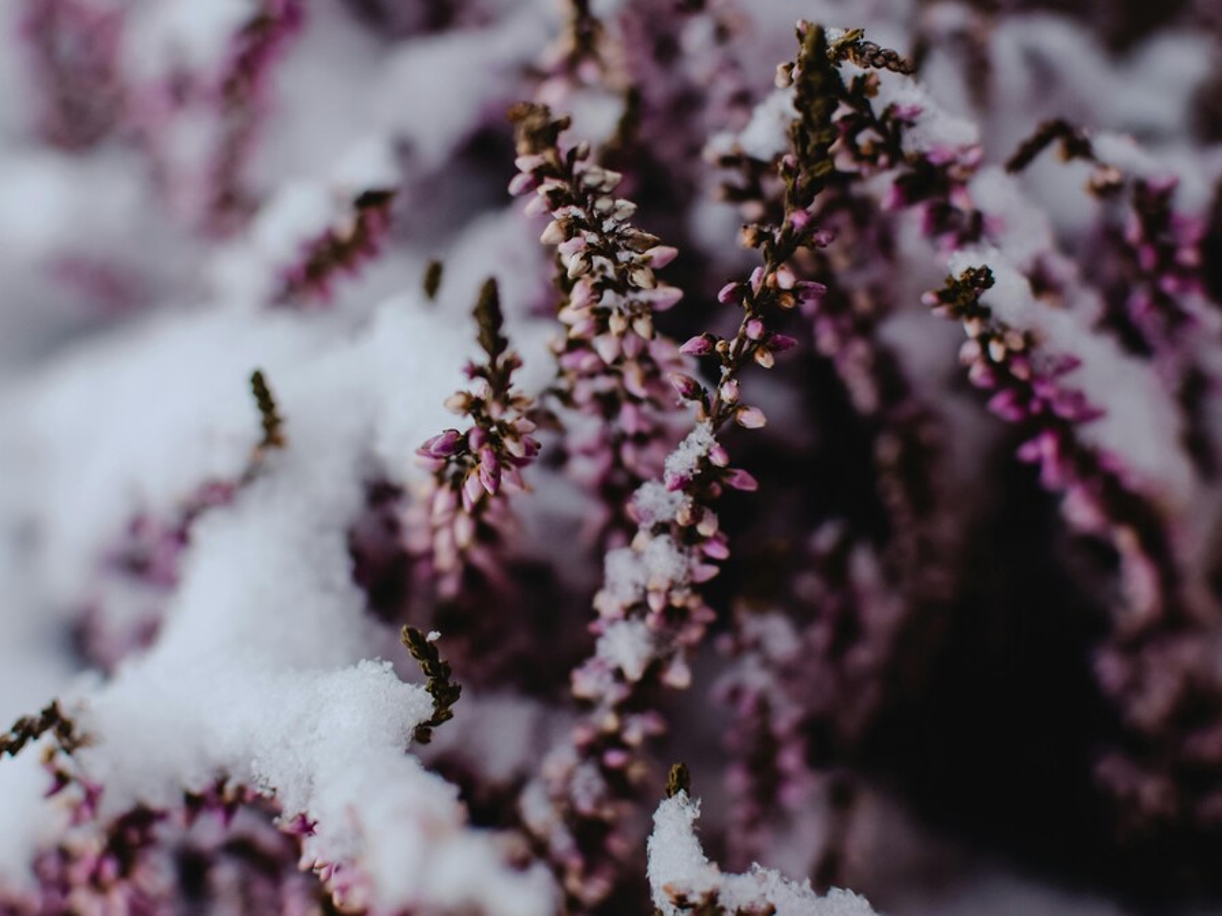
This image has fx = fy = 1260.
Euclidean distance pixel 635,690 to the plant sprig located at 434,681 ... 31 millimetres.
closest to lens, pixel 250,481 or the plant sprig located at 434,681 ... The plant sprig located at 434,681.
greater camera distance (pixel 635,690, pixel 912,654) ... Pixel 912,654.
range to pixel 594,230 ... 140 millimetres.
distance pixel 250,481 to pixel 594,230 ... 70 millimetres.
